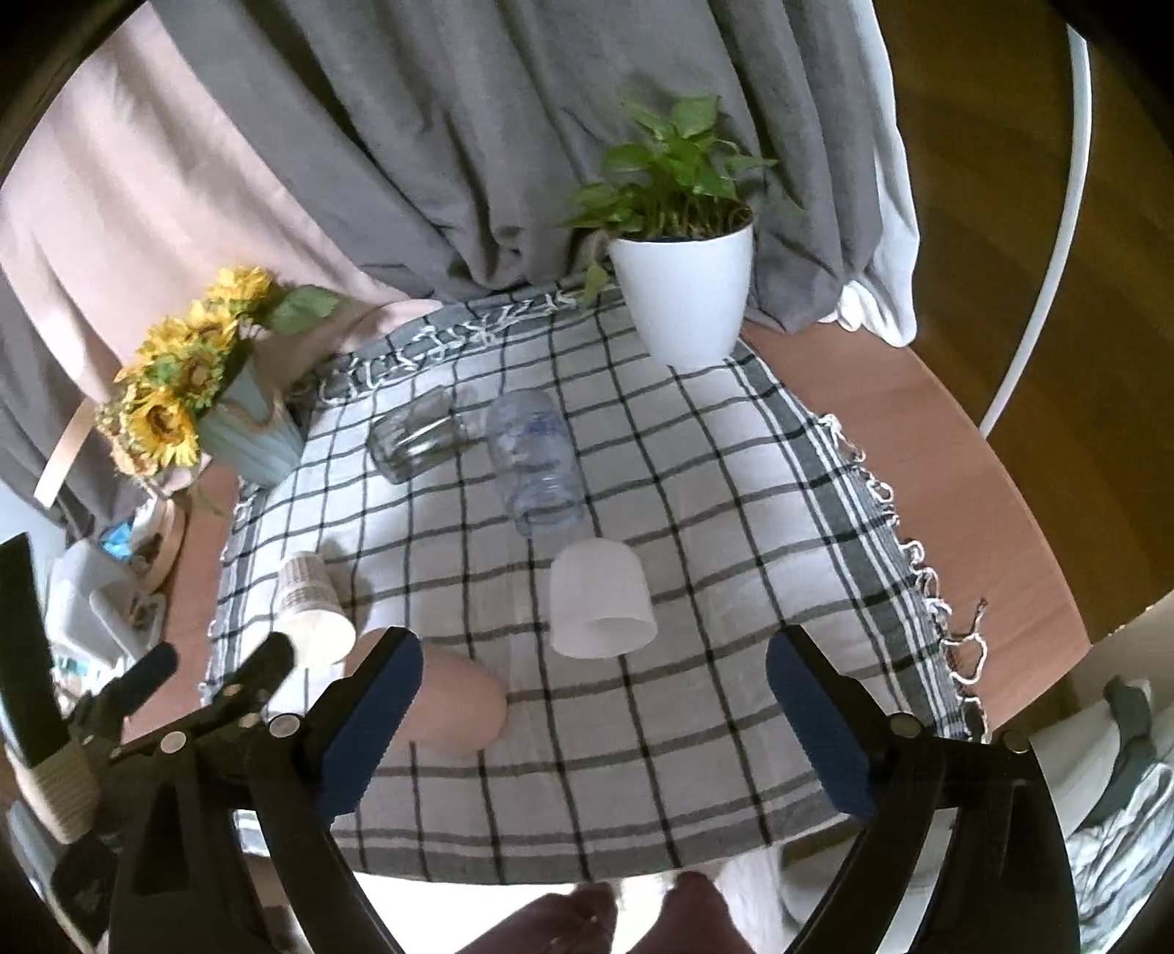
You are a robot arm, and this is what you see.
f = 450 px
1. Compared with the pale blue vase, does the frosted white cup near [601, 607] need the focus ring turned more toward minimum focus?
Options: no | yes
yes
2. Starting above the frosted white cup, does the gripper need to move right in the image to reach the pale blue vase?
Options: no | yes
no
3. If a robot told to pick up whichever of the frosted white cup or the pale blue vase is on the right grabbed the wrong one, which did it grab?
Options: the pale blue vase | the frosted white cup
the pale blue vase
